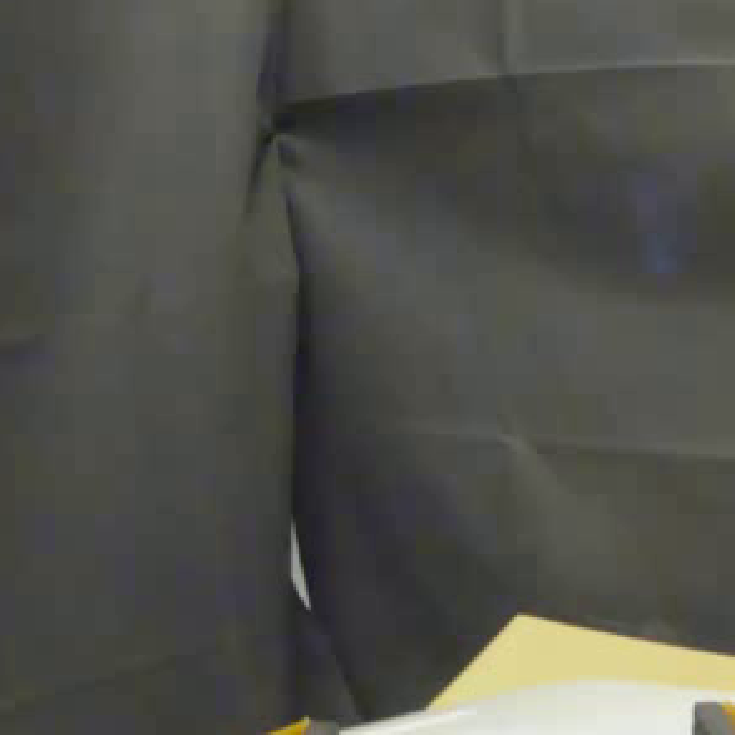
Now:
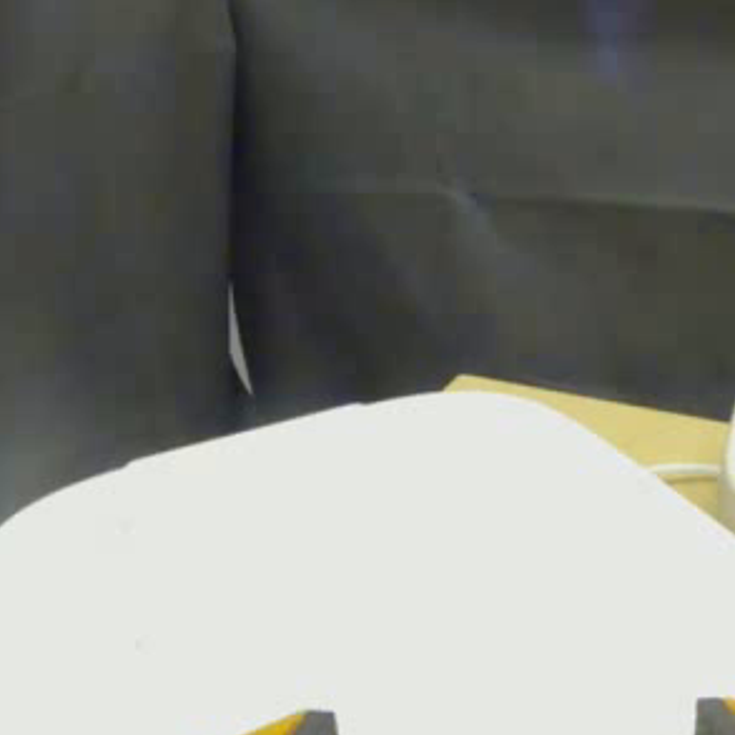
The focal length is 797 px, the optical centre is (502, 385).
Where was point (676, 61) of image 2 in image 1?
[731, 308]
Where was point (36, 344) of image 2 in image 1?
[104, 562]
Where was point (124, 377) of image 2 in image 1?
[195, 602]
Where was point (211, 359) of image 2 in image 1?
[274, 583]
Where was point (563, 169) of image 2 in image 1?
[621, 412]
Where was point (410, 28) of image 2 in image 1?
[471, 266]
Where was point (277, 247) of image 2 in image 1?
[339, 468]
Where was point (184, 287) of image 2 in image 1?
[249, 508]
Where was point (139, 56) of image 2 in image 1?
[204, 281]
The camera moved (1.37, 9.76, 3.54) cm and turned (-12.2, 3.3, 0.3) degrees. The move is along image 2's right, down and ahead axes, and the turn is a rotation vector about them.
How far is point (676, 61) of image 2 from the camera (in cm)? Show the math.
Same point in image 1: (731, 308)
Lens distortion: too large to triangulate
Estimated depth ~ 64.1 cm
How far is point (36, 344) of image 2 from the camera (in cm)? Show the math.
Same point in image 1: (104, 562)
Lens distortion: too large to triangulate
Estimated depth ~ 69.3 cm
